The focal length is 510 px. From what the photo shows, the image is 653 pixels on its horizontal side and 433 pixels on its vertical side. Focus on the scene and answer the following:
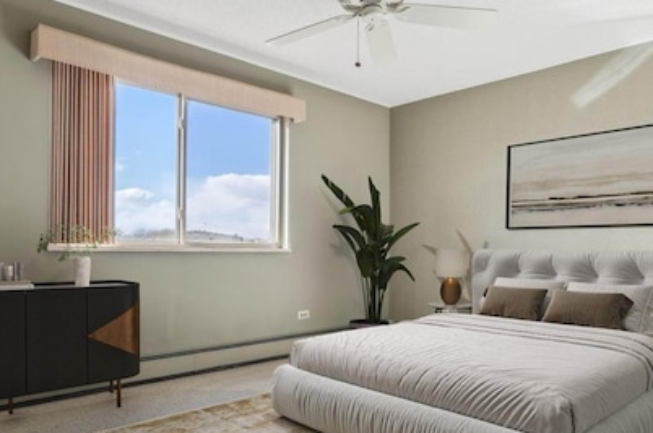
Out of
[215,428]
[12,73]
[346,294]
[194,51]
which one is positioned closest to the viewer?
[215,428]

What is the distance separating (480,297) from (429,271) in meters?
1.05

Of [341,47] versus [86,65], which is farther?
[341,47]

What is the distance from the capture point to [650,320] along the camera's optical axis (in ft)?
10.9

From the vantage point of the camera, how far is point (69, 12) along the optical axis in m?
3.71

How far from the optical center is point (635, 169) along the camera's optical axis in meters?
4.02

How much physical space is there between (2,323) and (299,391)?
1.70m

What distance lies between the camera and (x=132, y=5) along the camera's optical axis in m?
3.78

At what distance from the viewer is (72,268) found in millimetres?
3608

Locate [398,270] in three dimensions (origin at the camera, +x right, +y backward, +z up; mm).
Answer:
(787, -5387, -588)

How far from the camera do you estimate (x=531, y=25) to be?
3.81 m

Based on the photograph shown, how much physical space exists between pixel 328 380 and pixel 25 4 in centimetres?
310

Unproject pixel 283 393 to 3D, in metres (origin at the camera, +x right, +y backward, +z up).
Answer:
(-0.25, -2.93, -1.06)

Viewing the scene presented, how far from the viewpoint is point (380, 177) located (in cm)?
587

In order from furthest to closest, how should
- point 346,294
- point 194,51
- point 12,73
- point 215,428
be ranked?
point 346,294
point 194,51
point 12,73
point 215,428

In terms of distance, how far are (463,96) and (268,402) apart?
144 inches

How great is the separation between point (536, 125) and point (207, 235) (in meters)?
3.15

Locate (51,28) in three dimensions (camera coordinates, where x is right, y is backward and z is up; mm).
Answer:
(-1772, -3513, 1200)

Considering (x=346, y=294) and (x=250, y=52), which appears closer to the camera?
(x=250, y=52)

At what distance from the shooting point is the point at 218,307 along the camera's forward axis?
4360 mm

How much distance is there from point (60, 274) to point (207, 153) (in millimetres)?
1553

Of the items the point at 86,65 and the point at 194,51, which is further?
the point at 194,51

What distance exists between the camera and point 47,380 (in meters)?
3.02
